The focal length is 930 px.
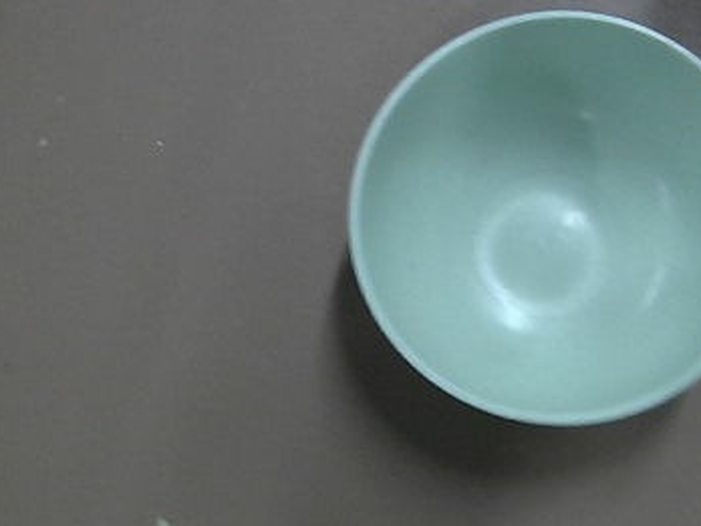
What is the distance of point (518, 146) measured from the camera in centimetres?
33.7

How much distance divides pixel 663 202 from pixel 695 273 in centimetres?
3.0

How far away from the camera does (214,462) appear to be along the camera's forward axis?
0.349 m

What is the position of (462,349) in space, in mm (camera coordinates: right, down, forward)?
(38, 30, 316)

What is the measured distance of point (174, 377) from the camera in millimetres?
356

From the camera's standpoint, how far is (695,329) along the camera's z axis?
0.294 m

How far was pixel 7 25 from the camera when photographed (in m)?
0.391

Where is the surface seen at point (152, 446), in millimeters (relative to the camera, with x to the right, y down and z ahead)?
(-73, 68, 353)

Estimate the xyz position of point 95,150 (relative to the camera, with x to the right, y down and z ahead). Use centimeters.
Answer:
(-9.8, -4.4, 37.6)

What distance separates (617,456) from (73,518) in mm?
202

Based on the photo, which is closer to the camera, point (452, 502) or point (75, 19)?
point (452, 502)

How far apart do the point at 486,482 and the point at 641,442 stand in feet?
0.191

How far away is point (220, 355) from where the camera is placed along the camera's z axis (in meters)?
0.355

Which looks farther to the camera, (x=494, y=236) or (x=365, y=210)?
(x=494, y=236)

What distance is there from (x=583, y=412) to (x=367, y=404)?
0.091m

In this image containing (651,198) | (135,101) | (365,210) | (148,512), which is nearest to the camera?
(365,210)

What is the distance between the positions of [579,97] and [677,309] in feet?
0.270

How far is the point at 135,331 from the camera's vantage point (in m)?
0.362

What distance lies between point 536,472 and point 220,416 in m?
0.119

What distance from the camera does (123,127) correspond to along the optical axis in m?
0.376

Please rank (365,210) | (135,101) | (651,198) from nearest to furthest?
1. (365,210)
2. (651,198)
3. (135,101)

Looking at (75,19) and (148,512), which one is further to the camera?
(75,19)

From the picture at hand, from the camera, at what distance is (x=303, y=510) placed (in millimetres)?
341
